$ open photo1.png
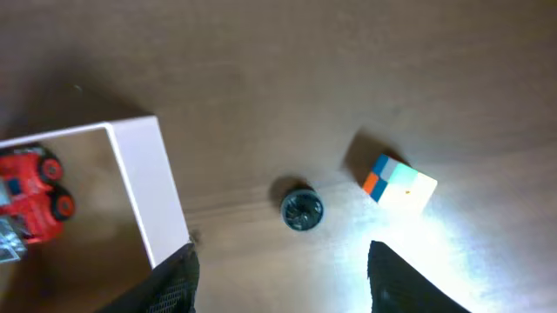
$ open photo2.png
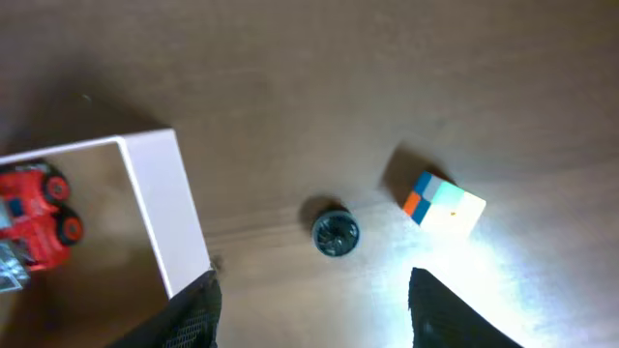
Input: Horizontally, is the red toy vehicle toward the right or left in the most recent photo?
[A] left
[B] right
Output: [A]
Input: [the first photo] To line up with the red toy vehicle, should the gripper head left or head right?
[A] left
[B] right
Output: [A]
